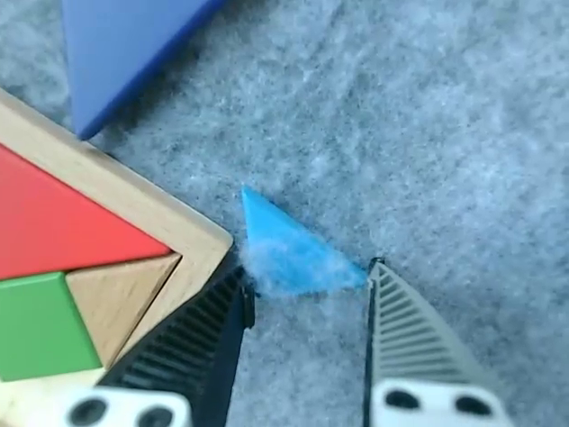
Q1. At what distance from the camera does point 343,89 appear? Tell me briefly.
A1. From the viewpoint of this photo, point 343,89 is 10.7 cm away.

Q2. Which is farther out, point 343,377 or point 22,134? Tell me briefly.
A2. Between point 22,134 and point 343,377, the one that lies farther from the camera is point 343,377.

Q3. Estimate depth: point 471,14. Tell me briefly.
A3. The distance from the camera to point 471,14 is 9.9 cm.

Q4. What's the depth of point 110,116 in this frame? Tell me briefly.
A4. Point 110,116 is at a depth of 10.4 cm.

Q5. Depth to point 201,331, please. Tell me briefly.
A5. Point 201,331 sits 9.7 cm from the camera.

